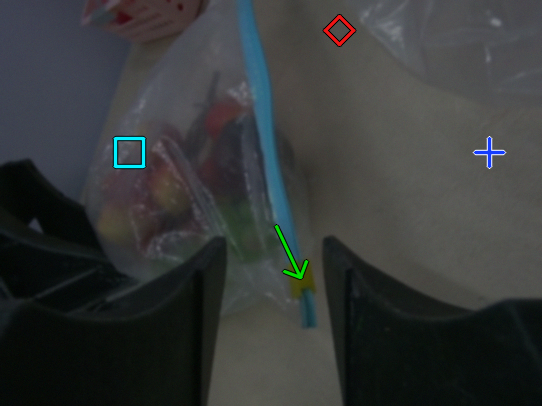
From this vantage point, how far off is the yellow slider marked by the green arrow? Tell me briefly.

Estimated at 141 millimeters.

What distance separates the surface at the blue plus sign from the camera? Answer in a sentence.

It's 147 millimeters away.

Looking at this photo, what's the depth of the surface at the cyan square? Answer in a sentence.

The surface at the cyan square sits about 205 millimeters away.

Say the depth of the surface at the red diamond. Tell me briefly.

Maybe 227 millimeters.

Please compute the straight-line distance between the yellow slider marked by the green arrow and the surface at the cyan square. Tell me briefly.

Around 136 millimeters.

